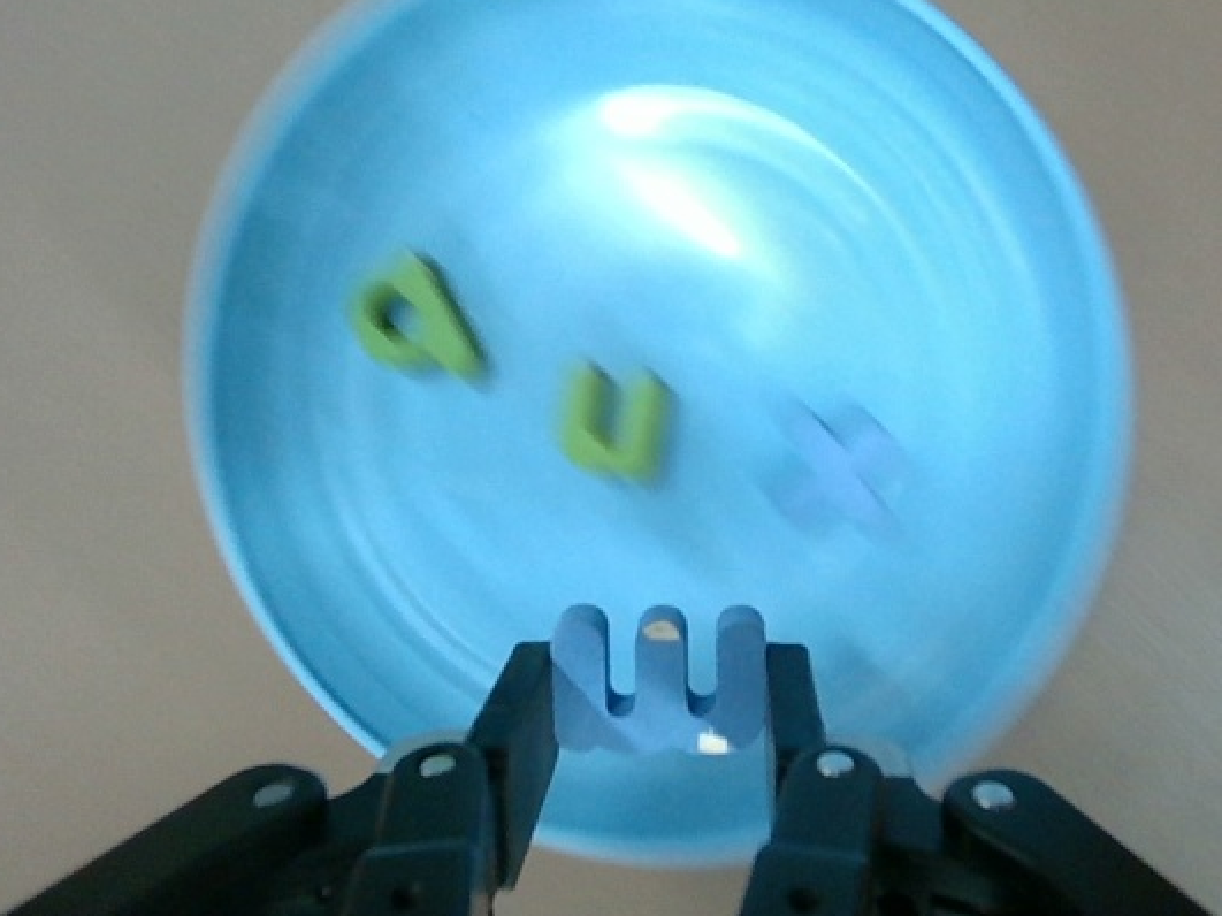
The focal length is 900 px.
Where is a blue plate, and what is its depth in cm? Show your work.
Pixel: (652, 270)
Endpoints: (219, 538), (1092, 219)
Size in the image = sqrt((1092 - 219)^2 + (538 - 219)^2) = 929 px
Physical size ≈ 19.9 cm
Depth = focal length * physical size / size in the image = 900 * 19.9 / 929 = 19.3 cm
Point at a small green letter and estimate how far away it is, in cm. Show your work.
Pixel: (408, 321)
Endpoints: (370, 355), (456, 306)
Size in the image = sqrt((456 - 370)^2 + (355 - 306)^2) = 99 px
Physical size ≈ 2.4 cm
Depth = focal length * physical size / size in the image = 900 * 2.4 / 99 = 21.8 cm
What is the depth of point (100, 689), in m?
0.241
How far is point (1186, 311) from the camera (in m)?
0.195
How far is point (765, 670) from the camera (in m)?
0.150
